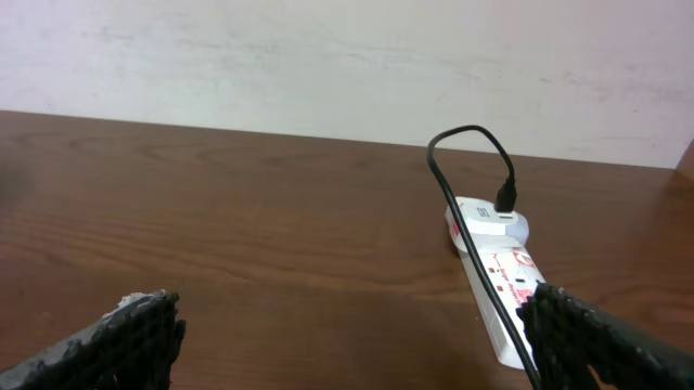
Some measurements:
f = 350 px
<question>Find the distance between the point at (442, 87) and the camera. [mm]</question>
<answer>Approx. 577 mm</answer>
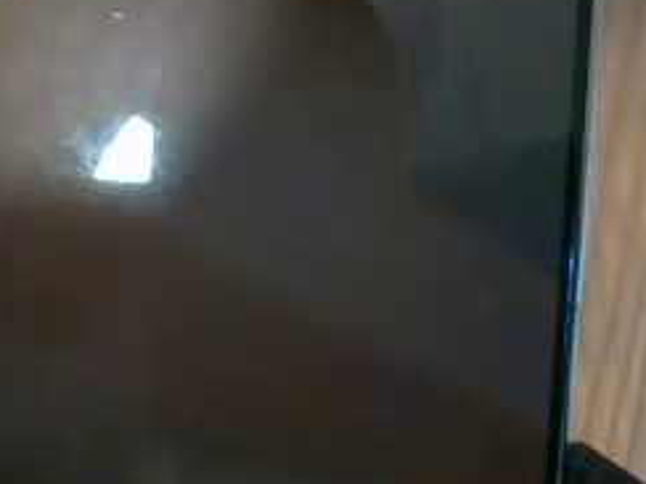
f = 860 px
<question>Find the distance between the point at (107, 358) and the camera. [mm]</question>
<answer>Approx. 85 mm</answer>
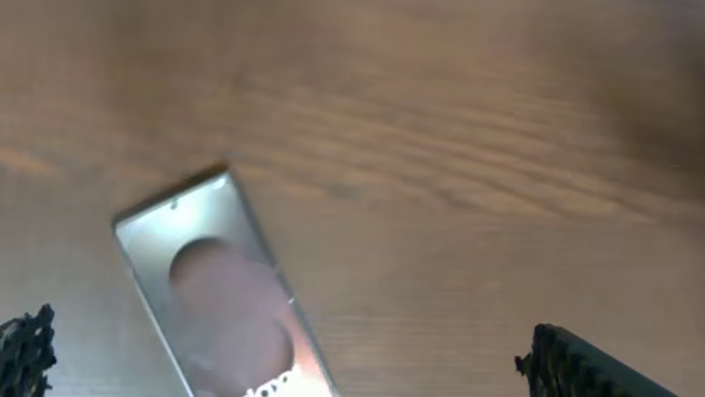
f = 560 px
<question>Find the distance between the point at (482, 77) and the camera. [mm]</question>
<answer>Approx. 419 mm</answer>
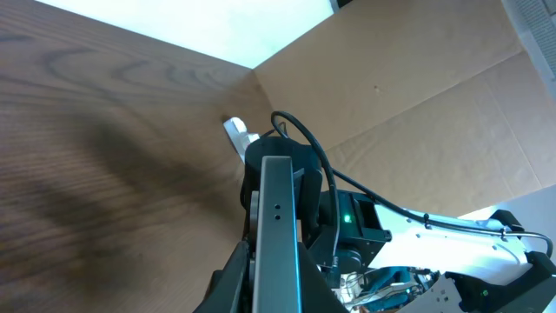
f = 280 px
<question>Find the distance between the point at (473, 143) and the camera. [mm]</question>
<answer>Approx. 895 mm</answer>
